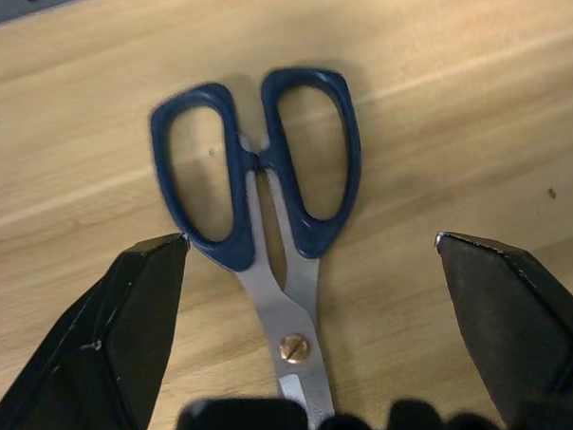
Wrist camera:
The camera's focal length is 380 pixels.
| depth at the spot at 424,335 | 137 mm |
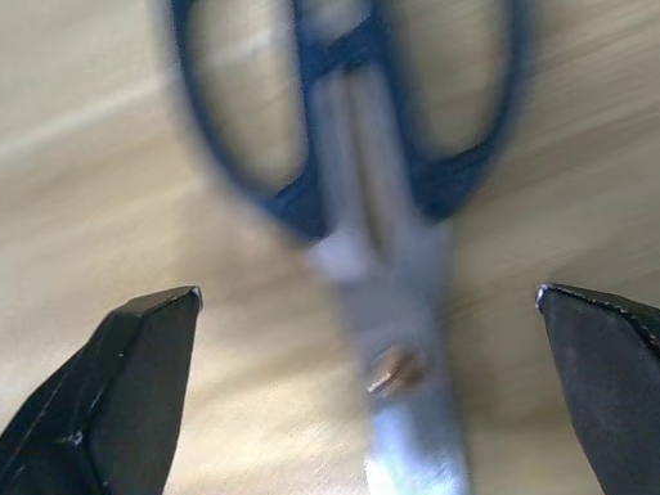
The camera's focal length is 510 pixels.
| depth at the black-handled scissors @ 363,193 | 114 mm |
